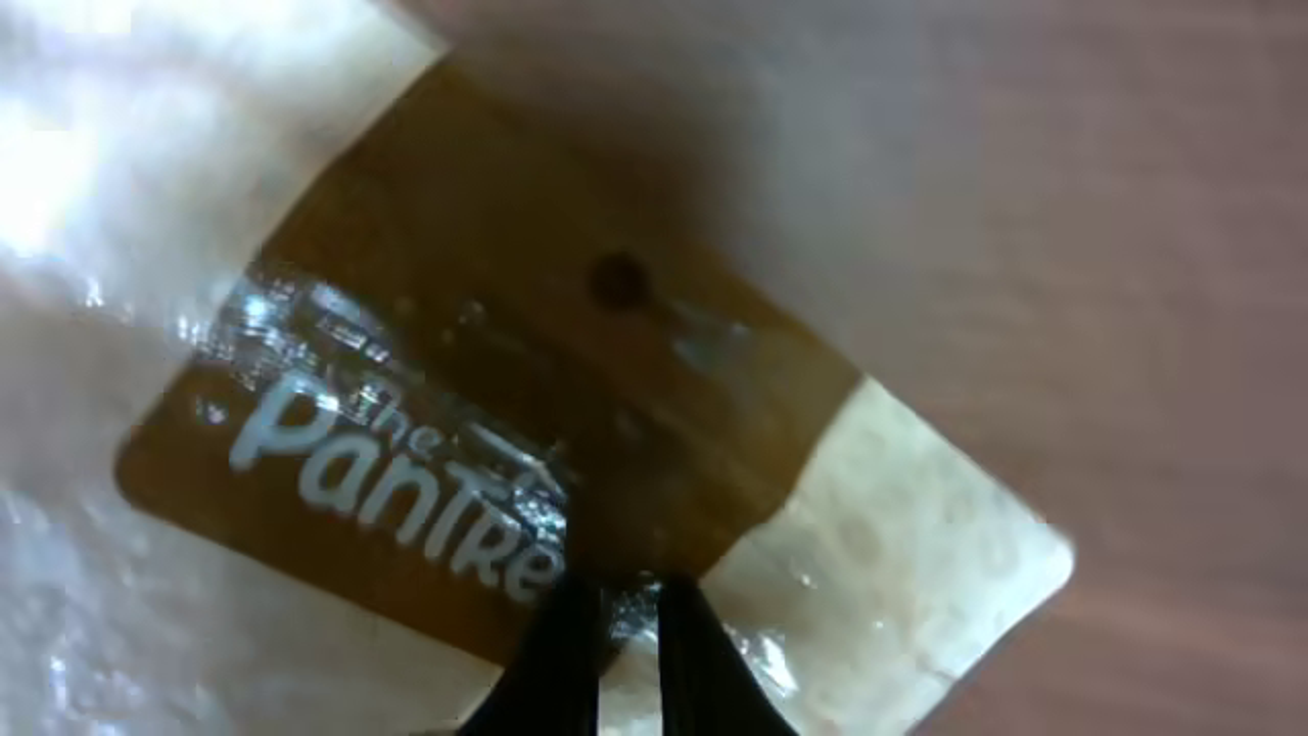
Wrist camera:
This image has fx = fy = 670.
check: width of the brown label at (493,391) < 10 centimetres?
=> yes
depth of the brown label at (493,391)
In centimetres, please.
=> 9.0
